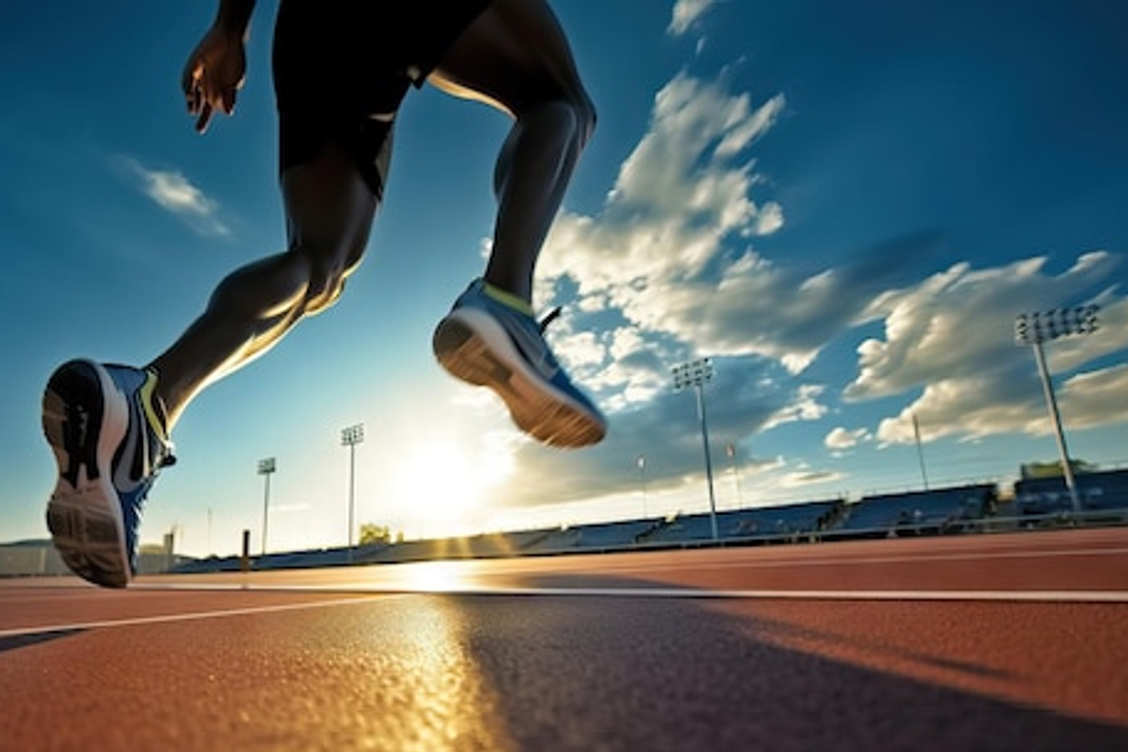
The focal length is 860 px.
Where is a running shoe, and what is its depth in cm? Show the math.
Location: (102, 463)
Endpoints: (100, 585), (107, 364)
Size in pixels = √((107 − 100)² + (585 − 364)²) = 221 px
Physical size ≈ 27.0 cm
Depth = focal length × physical size / size in pixels = 860 × 27.0 / 221 = 105.1 cm
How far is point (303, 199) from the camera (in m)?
1.308
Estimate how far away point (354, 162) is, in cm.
131.4
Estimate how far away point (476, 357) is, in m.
1.106
